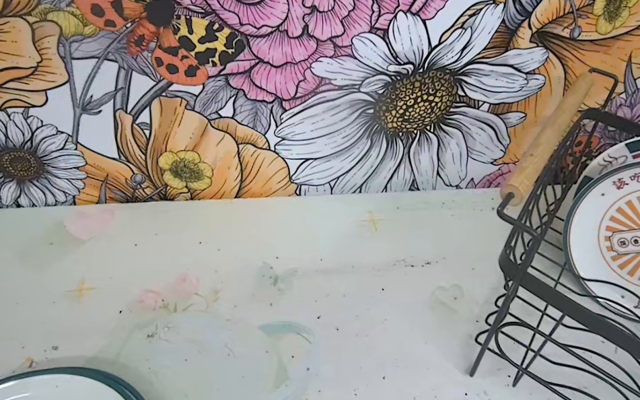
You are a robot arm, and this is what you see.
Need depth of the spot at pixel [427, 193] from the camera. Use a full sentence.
The picture puts the spot at pixel [427, 193] at a depth of 24.4 inches.
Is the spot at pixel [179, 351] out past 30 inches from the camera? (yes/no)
no
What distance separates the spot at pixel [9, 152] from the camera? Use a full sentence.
From the viewpoint of this photo, the spot at pixel [9, 152] is 20.7 inches away.
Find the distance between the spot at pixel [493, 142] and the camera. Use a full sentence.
Looking through the camera, the spot at pixel [493, 142] is about 23.8 inches away.
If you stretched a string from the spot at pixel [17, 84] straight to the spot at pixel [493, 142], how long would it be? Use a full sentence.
A straight line from the spot at pixel [17, 84] to the spot at pixel [493, 142] would be 21.5 inches long.
